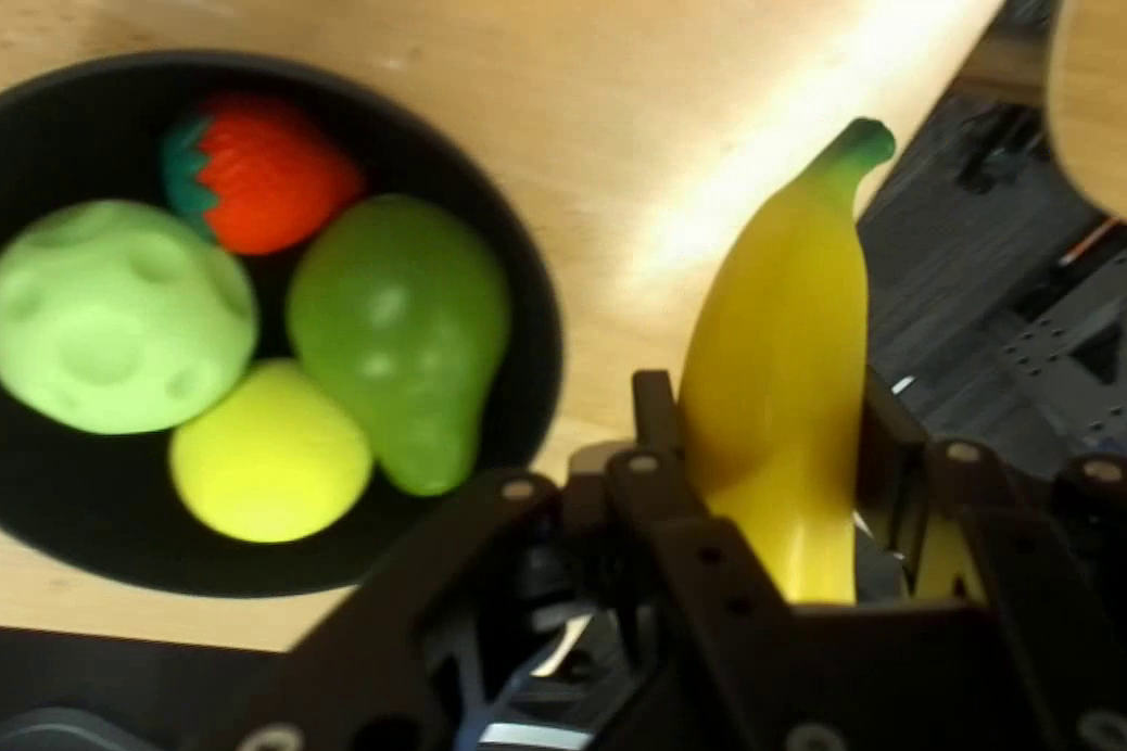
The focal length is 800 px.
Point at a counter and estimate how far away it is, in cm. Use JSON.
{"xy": [596, 99], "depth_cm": 25.9}
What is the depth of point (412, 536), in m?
0.106
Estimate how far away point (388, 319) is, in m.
0.222
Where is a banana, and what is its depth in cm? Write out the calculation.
Location: (781, 336)
Endpoints: (689, 349), (866, 364)
Size in pixels = √((866 - 689)² + (364 - 349)²) = 178 px
Real size ≈ 3.4 cm
Depth = focal length × real size / size in pixels = 800 × 3.4 / 178 = 15.3 cm
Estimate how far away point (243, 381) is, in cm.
23.8
